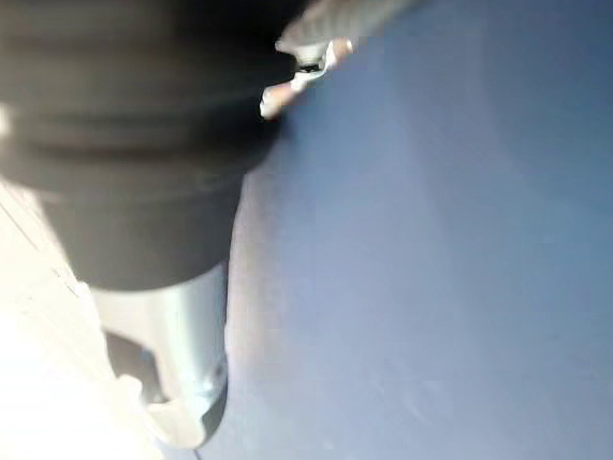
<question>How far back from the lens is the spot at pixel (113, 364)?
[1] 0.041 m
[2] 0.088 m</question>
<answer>2</answer>
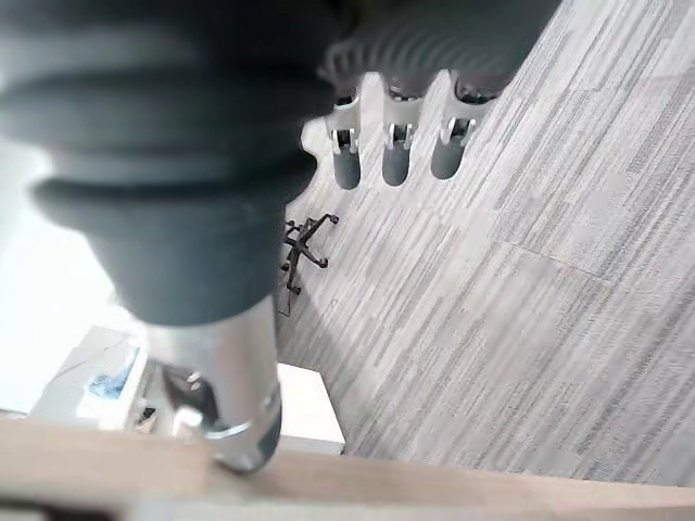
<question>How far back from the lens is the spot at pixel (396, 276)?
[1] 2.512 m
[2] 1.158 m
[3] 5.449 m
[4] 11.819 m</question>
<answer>2</answer>
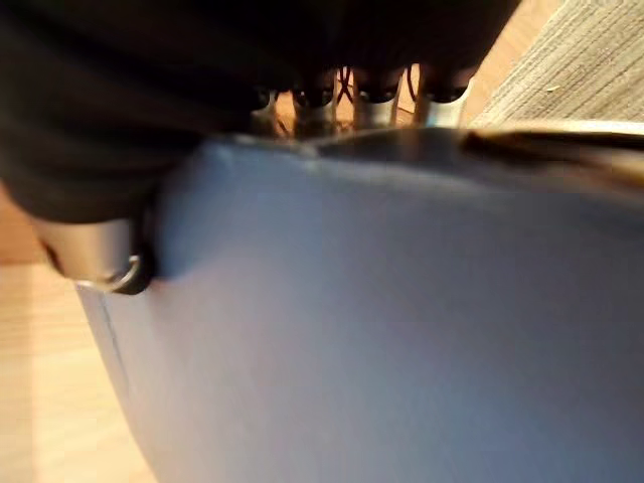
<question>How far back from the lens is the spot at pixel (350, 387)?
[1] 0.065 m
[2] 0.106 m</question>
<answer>1</answer>
